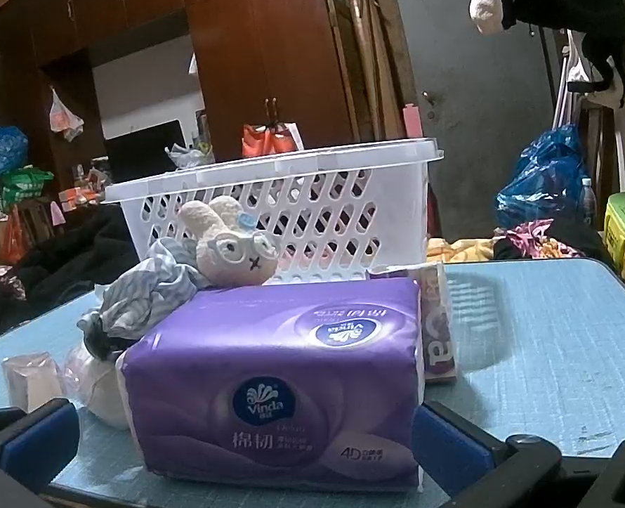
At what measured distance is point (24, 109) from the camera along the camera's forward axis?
10.082ft

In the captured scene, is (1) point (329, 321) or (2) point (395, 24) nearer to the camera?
(1) point (329, 321)

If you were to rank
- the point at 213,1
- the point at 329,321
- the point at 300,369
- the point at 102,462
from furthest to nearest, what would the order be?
the point at 213,1 > the point at 102,462 > the point at 329,321 > the point at 300,369

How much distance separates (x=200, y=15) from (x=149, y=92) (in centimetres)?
89.1

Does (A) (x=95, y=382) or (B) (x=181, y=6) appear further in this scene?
(B) (x=181, y=6)

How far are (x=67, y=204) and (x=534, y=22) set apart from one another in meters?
2.909

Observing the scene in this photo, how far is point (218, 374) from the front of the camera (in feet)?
0.621

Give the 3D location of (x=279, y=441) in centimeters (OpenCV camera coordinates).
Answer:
(-1.2, 7.1, 19.0)

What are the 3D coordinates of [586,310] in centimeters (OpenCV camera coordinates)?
(20.7, 4.0, 35.6)

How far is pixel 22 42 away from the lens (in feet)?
9.667

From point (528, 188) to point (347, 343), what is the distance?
5.272 feet

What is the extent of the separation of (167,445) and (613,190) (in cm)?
173.9

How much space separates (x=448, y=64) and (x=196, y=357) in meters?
2.770

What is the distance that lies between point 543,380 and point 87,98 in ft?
12.232

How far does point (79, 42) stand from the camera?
2.839 meters

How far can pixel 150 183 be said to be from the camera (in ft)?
1.321

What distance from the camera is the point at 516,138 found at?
2.645 m

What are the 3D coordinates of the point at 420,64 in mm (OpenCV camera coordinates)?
(597, -1012, 2664)

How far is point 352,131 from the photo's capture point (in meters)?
2.568

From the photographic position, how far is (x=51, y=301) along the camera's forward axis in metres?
1.290

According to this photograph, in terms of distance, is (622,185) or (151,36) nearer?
(622,185)

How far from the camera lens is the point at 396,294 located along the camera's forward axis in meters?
0.224

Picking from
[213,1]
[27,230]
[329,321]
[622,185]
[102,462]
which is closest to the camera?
[329,321]
